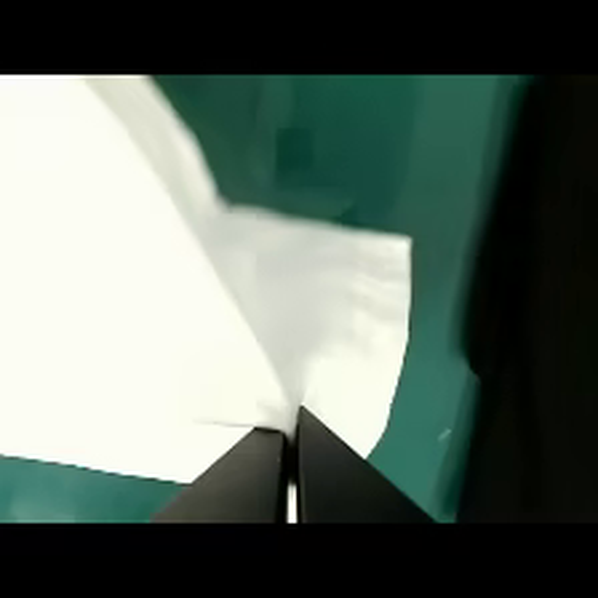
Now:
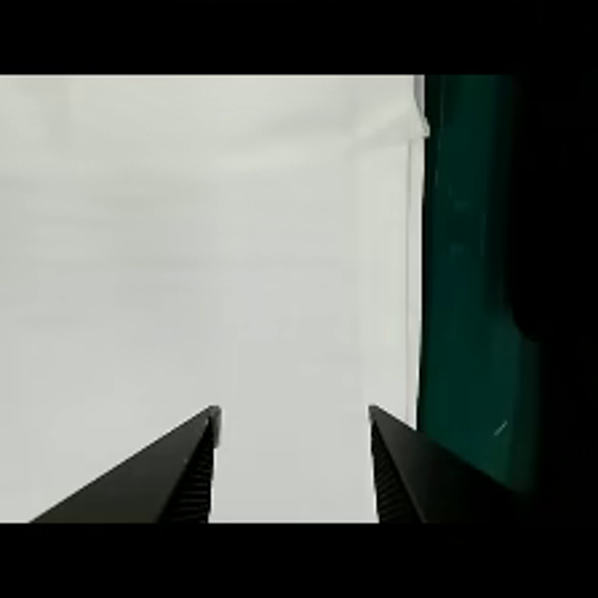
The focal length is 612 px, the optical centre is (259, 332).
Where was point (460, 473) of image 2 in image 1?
on the gripper
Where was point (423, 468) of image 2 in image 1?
on the gripper
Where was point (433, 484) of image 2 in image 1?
on the gripper
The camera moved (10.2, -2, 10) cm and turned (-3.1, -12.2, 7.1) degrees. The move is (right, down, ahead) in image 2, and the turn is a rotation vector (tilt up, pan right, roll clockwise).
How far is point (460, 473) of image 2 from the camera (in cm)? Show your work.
Match in image 1: it moves with the camera, so can't triangulate
Depth ≈ 11.9 cm
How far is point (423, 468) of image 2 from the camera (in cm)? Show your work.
Match in image 1: it moves with the camera, so can't triangulate
Depth ≈ 12.3 cm
